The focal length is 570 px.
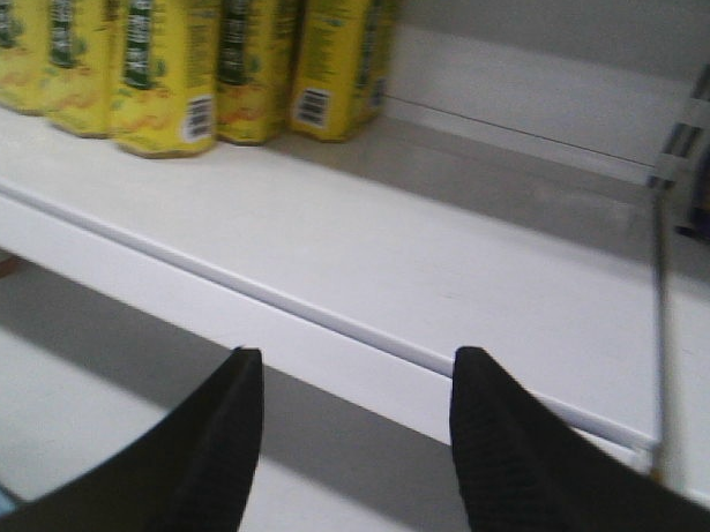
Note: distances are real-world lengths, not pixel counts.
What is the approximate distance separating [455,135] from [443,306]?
1.004 ft

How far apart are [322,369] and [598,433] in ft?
0.40

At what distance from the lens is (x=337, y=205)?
37.7 centimetres

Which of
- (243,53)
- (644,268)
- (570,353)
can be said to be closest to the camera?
(570,353)

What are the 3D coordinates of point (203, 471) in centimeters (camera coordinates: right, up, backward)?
(-2.1, -2.8, -8.0)

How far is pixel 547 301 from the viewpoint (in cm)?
31.3

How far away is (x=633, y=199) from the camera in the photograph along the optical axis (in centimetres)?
47.9

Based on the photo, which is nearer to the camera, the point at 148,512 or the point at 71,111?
the point at 148,512

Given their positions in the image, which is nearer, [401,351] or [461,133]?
[401,351]

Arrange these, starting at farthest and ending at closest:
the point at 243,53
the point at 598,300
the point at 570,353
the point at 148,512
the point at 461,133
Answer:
1. the point at 461,133
2. the point at 243,53
3. the point at 598,300
4. the point at 570,353
5. the point at 148,512

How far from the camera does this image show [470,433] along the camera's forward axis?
0.356 feet

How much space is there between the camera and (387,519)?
52.4cm

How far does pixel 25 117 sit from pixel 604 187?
18.25 inches

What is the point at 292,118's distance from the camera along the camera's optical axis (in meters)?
0.47

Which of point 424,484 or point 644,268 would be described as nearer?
point 644,268

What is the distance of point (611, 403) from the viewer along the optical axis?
0.816ft

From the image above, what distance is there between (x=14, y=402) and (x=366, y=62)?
0.47 meters

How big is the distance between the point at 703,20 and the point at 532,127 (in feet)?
0.49

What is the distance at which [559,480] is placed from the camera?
7.2 cm

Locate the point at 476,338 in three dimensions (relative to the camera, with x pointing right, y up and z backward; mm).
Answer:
(58, -35, -274)

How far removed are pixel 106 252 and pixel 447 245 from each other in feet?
0.64

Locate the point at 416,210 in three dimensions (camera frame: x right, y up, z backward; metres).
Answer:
(0.042, 0.038, -0.390)

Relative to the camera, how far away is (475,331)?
0.28 m
